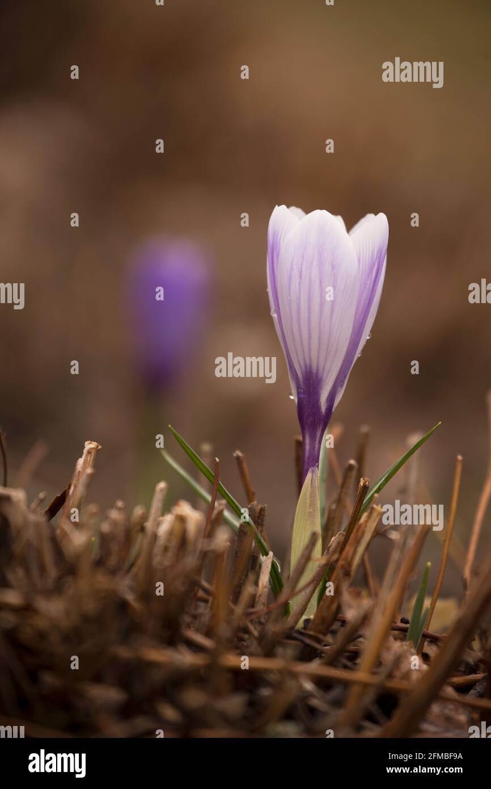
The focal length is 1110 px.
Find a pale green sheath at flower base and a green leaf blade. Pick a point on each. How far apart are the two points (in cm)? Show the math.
Pale green sheath at flower base: at (305, 532), depth ≈ 20.7 cm
Green leaf blade: at (395, 469), depth ≈ 21.3 cm
Offset across the image ≈ 2.1 cm
Depth offset = 21.3 - 20.7 = 0.6 cm
Total distance = √(offset across the image² + depth offset²) = √(2.1² + 0.6²) = 2.2 cm
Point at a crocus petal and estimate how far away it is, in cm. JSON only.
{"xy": [312, 310], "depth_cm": 21.0}
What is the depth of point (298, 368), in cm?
21.8
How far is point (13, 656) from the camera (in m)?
0.173
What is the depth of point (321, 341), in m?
0.213
